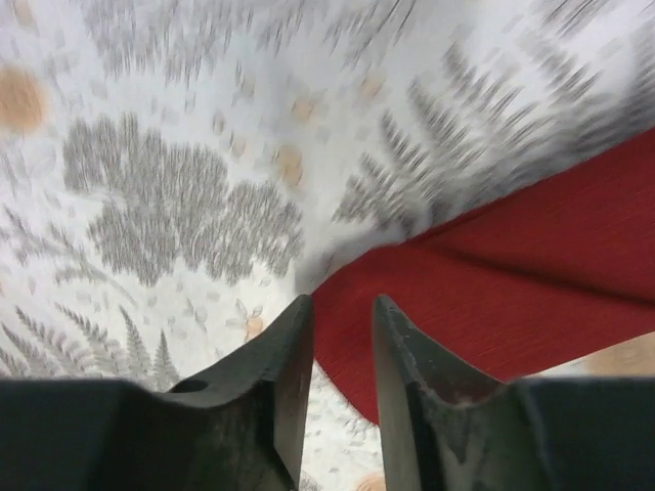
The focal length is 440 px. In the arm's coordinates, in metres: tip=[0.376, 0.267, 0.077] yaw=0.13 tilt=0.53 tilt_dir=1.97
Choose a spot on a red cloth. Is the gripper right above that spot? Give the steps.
Red cloth: pixel (604, 258)
Going straight down, the gripper lands at: (367, 234)
Error right in the picture ≈ 0.100 m
Error up in the picture ≈ 0.002 m
Picture right, in the arm's axes = (cos(yaw), sin(yaw)) = (cos(0.13), sin(0.13)) = (0.992, 0.130)
Picture up, in the arm's axes = (-sin(yaw), cos(yaw)) = (-0.130, 0.992)
Move = error right * picture right + error up * picture up = 0.100 * (0.992, 0.130) + 0.002 * (-0.130, 0.992) = (0.099, 0.015) m
Target = tip + move = (0.376, 0.267) + (0.099, 0.015) = (0.475, 0.282) m
Length of the move = sqrt(0.099^2 + 0.015^2) = 0.100 m
Lined up (within 0.02 m)? 0.100 >= 0.02, so no
